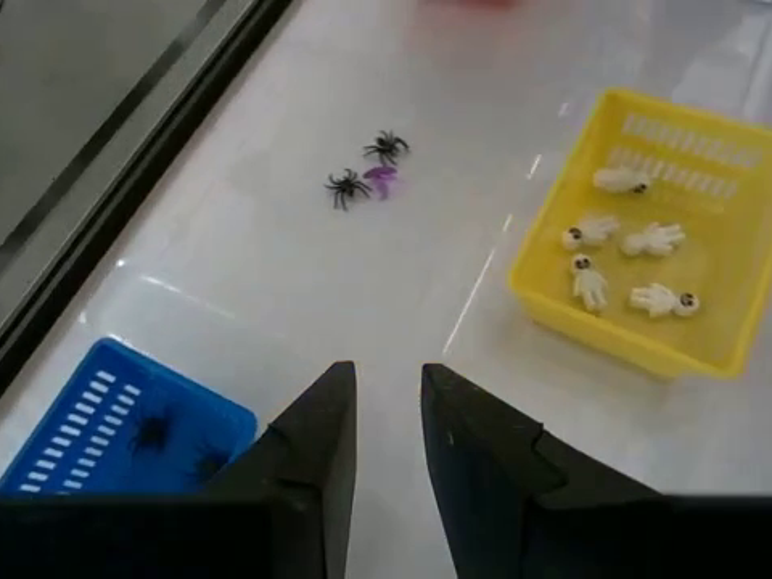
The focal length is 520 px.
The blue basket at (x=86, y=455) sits 10.6in from the gripper's fingertips.
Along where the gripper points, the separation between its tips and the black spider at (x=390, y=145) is 12.2in.
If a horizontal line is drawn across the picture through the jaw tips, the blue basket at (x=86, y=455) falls below it.
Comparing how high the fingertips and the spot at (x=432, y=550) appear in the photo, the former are higher.
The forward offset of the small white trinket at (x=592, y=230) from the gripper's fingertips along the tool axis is 8.7in.
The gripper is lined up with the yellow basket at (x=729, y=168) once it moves 8.6in right and 0.9in up.
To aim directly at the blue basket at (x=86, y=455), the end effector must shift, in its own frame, down.
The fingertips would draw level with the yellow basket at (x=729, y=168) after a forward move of 8.5in.
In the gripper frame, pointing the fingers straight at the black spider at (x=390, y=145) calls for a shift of 1.0in right and 1.1in up.
